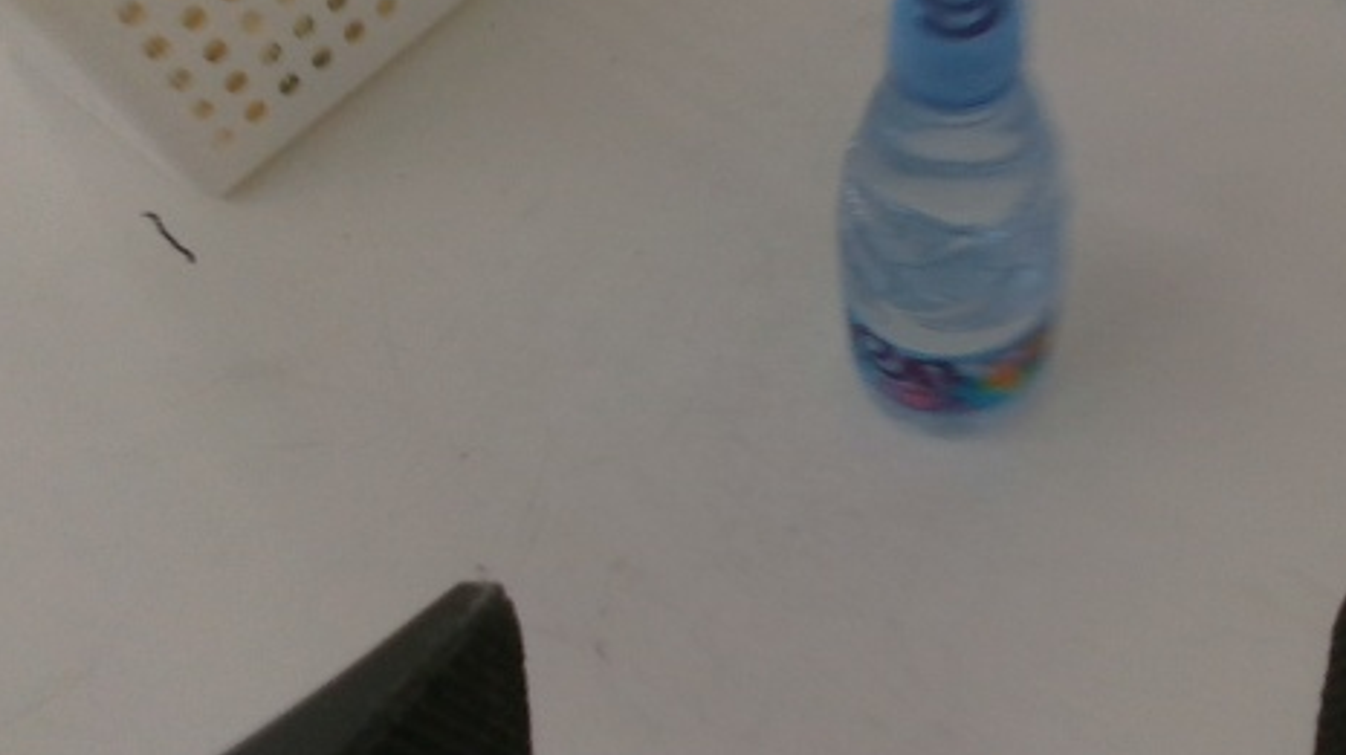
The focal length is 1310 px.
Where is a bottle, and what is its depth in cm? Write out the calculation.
Position in the image: (950, 192)
Edges: (840, 195), (1066, 195)
Size in the image = 1066 - 840 = 226 px
Physical size ≈ 5.8 cm
Depth = focal length * physical size / size in the image = 1310 * 5.8 / 226 = 33.6 cm
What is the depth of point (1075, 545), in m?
0.404
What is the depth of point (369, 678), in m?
0.096
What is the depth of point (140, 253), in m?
0.479
